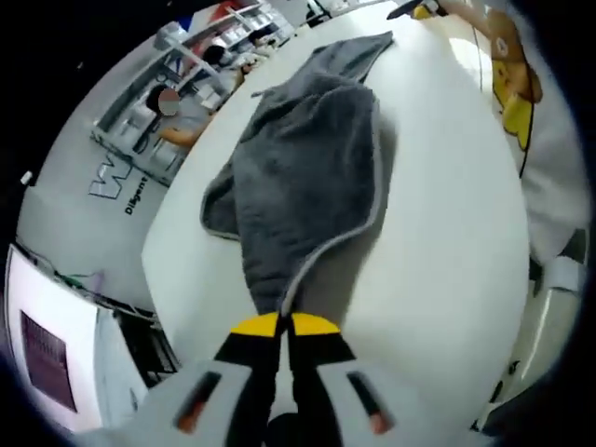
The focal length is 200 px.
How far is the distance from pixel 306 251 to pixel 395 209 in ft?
0.27

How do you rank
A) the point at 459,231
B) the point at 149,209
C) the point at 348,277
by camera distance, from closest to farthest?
the point at 459,231 → the point at 348,277 → the point at 149,209

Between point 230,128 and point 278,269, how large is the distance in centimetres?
61.5

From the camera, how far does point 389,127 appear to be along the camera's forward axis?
0.616 ft

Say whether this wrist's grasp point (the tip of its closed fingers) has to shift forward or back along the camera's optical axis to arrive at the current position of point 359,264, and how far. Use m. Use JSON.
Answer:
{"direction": "forward", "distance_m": 0.025}

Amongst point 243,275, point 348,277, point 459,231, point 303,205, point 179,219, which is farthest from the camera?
point 179,219

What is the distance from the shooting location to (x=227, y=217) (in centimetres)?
29.8

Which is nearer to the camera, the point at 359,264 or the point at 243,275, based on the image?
the point at 359,264

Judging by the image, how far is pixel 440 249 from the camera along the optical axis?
4.44 inches

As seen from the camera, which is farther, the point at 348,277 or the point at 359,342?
the point at 348,277

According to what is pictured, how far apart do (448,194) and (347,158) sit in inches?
3.95

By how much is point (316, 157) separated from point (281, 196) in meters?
0.06

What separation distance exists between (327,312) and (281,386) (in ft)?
0.29

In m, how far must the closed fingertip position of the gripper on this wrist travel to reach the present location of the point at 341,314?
0.05

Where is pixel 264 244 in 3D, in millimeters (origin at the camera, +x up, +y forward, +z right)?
(-19, 184, -27)

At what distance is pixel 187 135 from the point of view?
1557mm

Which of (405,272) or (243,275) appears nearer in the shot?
(405,272)

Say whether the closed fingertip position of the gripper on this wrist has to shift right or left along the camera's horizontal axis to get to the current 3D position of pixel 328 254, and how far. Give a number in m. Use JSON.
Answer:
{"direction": "right", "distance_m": 0.031}

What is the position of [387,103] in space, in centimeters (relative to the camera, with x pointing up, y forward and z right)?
(16.2, 20.5, 12.6)

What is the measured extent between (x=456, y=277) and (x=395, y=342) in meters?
0.06

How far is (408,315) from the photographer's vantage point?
109 millimetres

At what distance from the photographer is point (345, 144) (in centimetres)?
19.1

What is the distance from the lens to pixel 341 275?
0.15 m

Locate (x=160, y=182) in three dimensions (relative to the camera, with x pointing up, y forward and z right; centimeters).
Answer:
(53.7, 203.7, -168.9)

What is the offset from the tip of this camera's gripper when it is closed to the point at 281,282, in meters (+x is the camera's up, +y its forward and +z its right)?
(0.003, 0.030, -0.007)

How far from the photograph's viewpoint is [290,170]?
0.23 metres

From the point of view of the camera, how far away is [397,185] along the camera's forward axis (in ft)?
0.51
